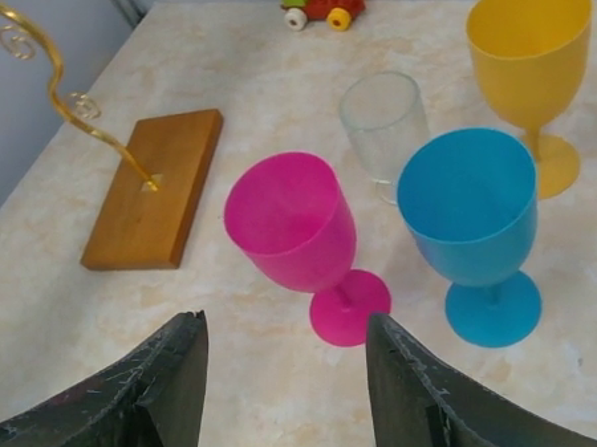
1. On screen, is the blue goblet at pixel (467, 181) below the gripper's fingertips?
no
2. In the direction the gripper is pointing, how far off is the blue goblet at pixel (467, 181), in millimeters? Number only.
197
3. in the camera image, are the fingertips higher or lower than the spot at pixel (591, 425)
higher
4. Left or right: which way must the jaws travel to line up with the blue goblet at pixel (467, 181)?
right
